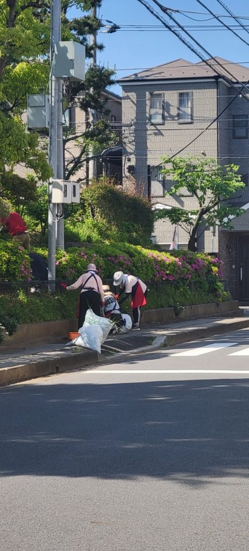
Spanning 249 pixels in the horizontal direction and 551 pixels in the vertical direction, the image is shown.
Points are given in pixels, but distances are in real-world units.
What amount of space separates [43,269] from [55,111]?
3.60 meters

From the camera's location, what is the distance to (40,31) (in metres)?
21.7

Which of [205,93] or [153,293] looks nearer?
[153,293]

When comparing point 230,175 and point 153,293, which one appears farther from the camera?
point 230,175

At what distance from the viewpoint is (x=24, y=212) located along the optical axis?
25719 millimetres

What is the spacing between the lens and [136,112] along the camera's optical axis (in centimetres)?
4347

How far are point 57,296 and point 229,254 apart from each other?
92.5ft

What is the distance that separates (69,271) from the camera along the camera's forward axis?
19844 mm

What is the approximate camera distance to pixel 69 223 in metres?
28.6

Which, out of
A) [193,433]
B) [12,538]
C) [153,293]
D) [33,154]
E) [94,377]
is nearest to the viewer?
[12,538]

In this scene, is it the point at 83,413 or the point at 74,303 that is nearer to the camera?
the point at 83,413

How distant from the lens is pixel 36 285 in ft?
60.8

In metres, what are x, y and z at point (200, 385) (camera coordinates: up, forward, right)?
(-1.50, 11.66, 1.03)

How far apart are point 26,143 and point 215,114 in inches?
1055

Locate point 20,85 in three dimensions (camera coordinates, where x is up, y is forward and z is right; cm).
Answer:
(474, 2130, -259)

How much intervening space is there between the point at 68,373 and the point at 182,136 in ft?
101

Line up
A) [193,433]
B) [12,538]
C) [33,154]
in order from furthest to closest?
[33,154], [193,433], [12,538]

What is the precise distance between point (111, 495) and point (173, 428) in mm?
2488

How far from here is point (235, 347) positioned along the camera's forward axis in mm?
17953

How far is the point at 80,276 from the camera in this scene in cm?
1938

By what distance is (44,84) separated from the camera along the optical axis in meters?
21.5

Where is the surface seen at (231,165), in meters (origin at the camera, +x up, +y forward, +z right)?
(4.48, 34.81, 4.35)

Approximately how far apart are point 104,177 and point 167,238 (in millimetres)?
14486
